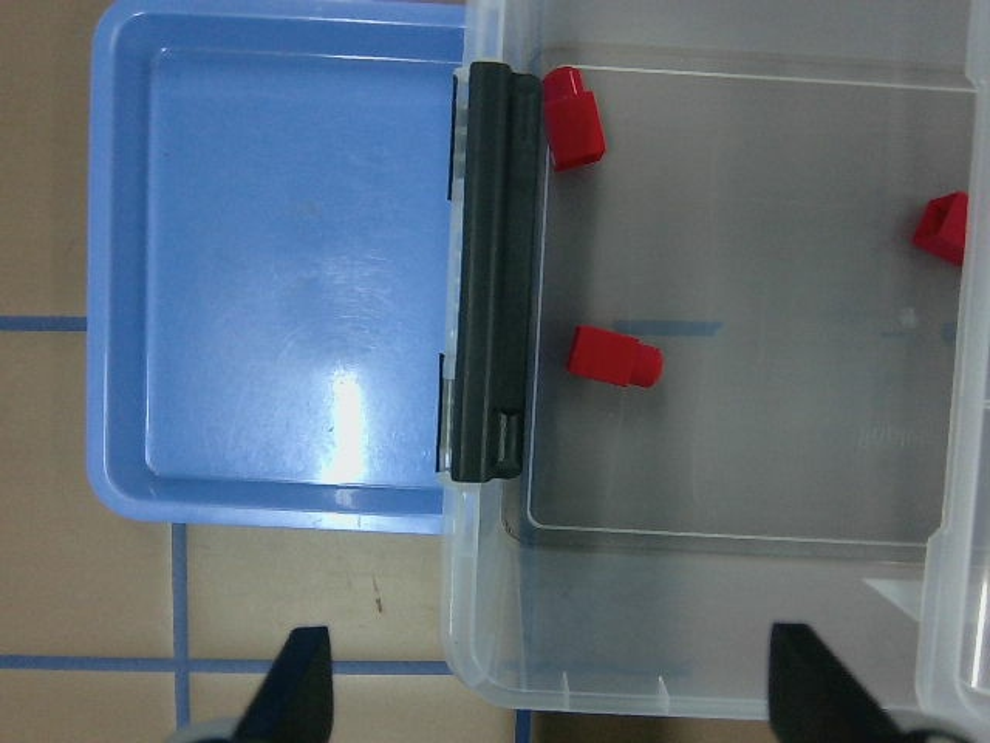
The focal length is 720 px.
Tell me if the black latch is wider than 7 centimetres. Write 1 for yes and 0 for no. 0
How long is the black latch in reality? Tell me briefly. Estimated 17.9 centimetres.
